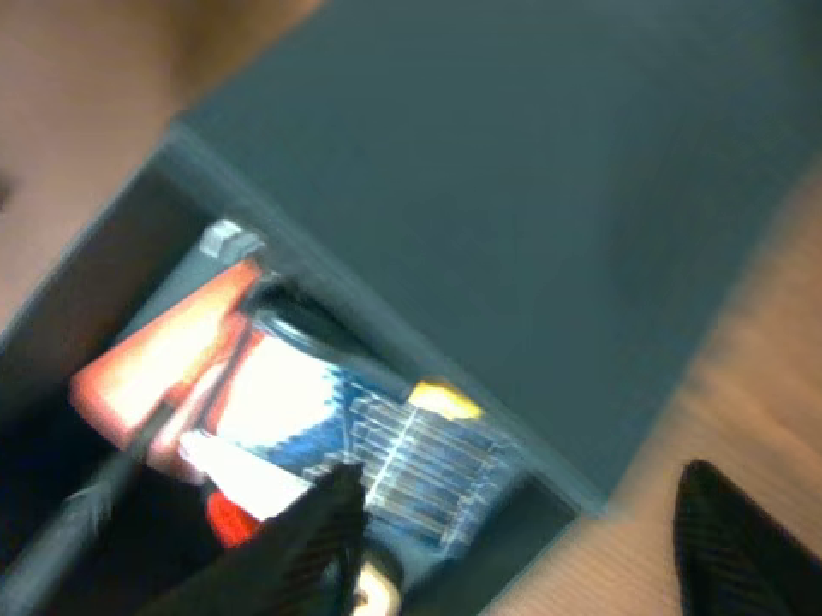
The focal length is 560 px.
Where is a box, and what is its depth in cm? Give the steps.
Location: (507, 168)
Edges: (198, 106), (658, 411)
Size in the image = √((658 − 198)² + (411 − 106)²) = 552 px
Physical size ≈ 18.8 cm
Distance = focal length × physical size / size in the image = 560 × 18.8 / 552 = 19.1 cm
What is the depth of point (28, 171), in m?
0.253
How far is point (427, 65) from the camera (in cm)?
20.2
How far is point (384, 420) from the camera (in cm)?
25.3
